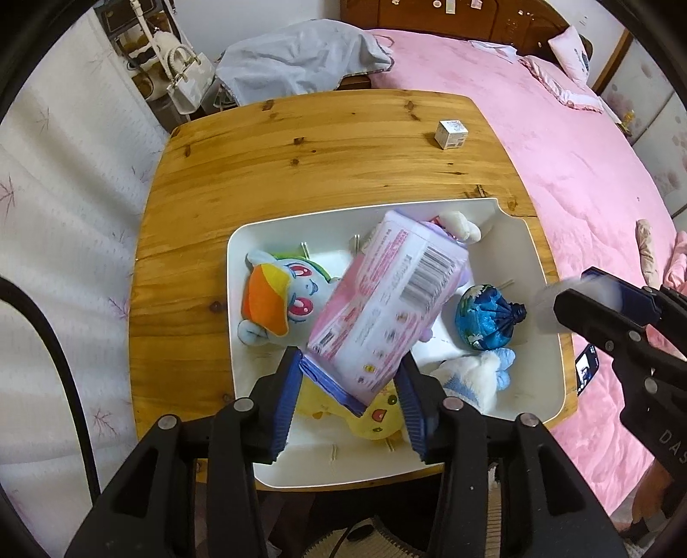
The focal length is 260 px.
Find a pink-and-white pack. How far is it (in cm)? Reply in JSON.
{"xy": [386, 301], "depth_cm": 9.8}
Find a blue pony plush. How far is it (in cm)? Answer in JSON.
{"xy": [278, 297], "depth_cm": 21.7}
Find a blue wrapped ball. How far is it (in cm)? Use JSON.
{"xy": [484, 319], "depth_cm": 25.3}
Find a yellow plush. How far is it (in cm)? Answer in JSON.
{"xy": [374, 415], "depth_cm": 21.6}
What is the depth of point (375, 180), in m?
0.347
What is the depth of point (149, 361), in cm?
27.9
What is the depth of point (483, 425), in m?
0.062
